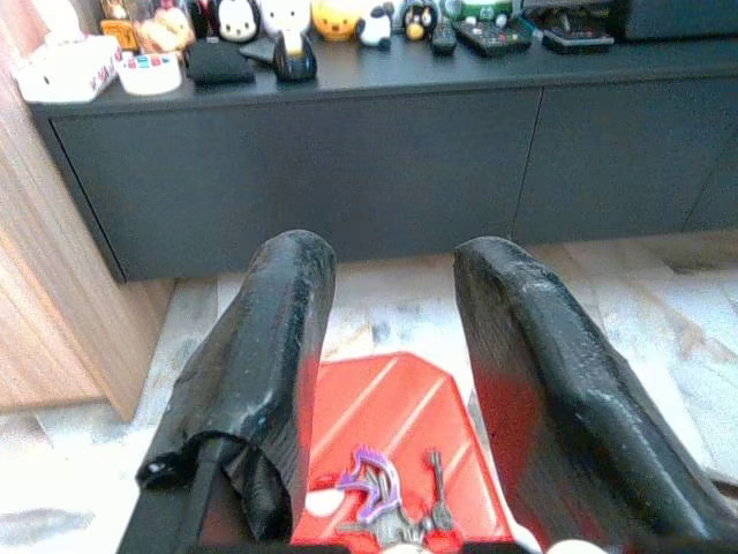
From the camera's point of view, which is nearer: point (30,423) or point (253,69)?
Point (253,69).

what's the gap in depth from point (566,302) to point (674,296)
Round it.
107 cm.

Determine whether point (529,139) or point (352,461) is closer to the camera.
Point (352,461).

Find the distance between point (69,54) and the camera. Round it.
69 cm.

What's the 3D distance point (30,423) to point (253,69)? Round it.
83 cm.

